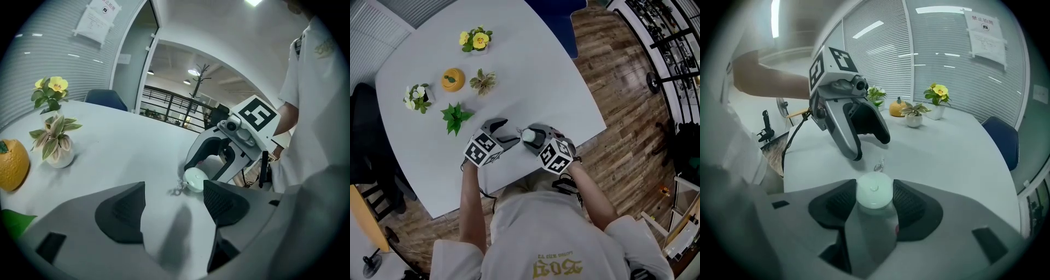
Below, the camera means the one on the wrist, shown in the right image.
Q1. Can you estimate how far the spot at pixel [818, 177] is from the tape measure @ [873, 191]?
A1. approx. 11.6cm

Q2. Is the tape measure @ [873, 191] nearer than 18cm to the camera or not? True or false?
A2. true

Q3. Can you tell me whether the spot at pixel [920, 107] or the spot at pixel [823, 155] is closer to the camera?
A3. the spot at pixel [823, 155]

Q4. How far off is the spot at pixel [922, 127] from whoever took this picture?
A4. approx. 27.3cm

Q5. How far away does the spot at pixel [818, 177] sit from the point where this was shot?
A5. approx. 13.8cm

